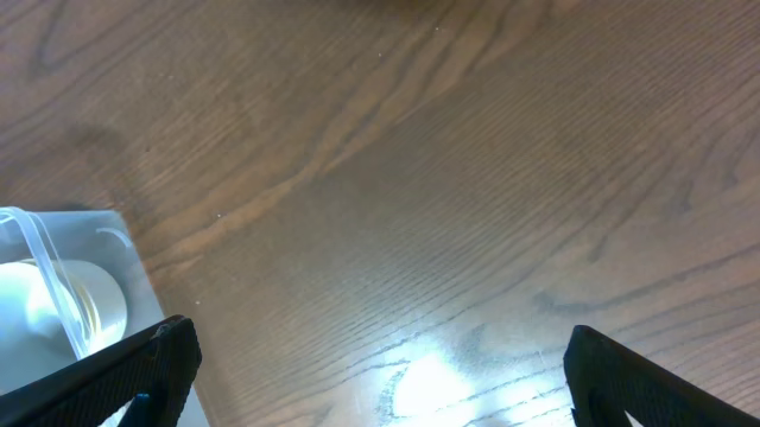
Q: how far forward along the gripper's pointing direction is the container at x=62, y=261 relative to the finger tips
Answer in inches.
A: Roughly 6.4 inches.
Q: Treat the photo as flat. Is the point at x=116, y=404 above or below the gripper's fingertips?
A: Below.
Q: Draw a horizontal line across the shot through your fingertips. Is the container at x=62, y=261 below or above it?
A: Above.
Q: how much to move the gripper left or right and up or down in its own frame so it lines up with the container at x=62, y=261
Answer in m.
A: 0.227 metres left, then 0.075 metres down.
